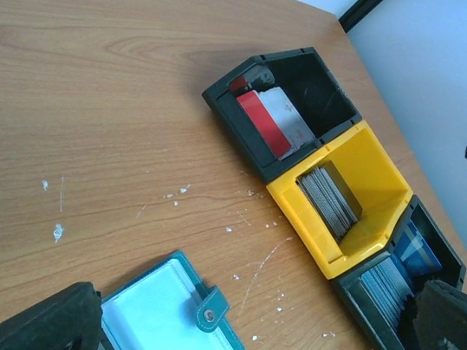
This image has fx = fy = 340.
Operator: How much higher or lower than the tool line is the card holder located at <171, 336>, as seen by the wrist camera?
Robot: down by 5.4 inches
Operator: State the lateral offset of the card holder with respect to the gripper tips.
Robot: left by 2.4 inches
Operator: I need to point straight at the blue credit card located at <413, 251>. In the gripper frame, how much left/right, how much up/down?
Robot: right by 8.4 inches, down by 8.2 inches
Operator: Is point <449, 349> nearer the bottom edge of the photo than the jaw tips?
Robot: yes
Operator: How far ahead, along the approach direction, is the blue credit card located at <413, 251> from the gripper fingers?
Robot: about 12.0 inches
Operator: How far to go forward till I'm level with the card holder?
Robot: about 4.1 inches
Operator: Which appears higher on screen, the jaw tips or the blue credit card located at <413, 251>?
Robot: the blue credit card located at <413, 251>
